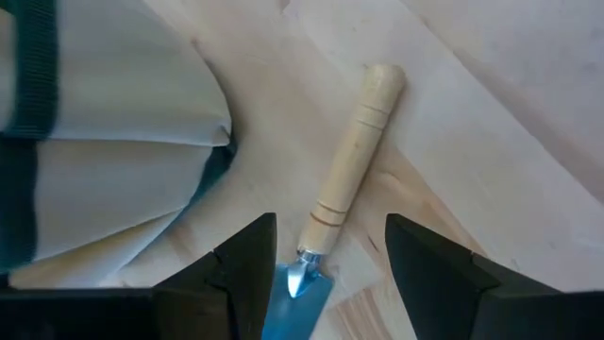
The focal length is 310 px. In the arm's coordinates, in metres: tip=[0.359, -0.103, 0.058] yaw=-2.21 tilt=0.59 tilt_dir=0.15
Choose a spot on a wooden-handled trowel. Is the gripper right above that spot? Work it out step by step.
Wooden-handled trowel: pixel (351, 161)
Going straight down, the gripper lands at: (365, 216)
Offset right in the image ≈ -0.002 m
Offset up in the image ≈ 0.026 m
Image right, in the arm's axes = (cos(yaw), sin(yaw)) = (cos(-2.21), sin(-2.21)) = (-0.597, -0.803)
Image up, in the arm's axes = (-sin(yaw), cos(yaw)) = (0.803, -0.597)
Move = offset right × image right + offset up × image up = -0.002 × (-0.597, -0.803) + 0.026 × (0.803, -0.597) = (0.022, -0.014) m
New position = tip + move = (0.359, -0.103) + (0.022, -0.014) = (0.381, -0.117) m
Length of the move = √(0.022² + (-0.014)²) = 0.026 m
Lined up (within 0.02 m)? 0.026 ≥ 0.02, so no
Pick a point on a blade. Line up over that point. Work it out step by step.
Blade: pixel (300, 287)
Going straight down, the gripper lands at: (365, 216)
Offset right in the image ≈ -0.032 m
Offset up in the image ≈ -0.036 m
Image right, in the arm's axes = (cos(yaw), sin(yaw)) = (cos(-2.21), sin(-2.21)) = (-0.597, -0.803)
Image up, in the arm's axes = (-sin(yaw), cos(yaw)) = (0.803, -0.597)
Move = offset right × image right + offset up × image up = -0.032 × (-0.597, -0.803) + (-0.036) × (0.803, -0.597) = (-0.010, 0.047) m
New position = tip + move = (0.359, -0.103) + (-0.010, 0.047) = (0.349, -0.056) m
Length of the move = √((-0.010)² + 0.047²) = 0.048 m
Already lined up (within 0.02 m)? 0.048 ≥ 0.02, so no
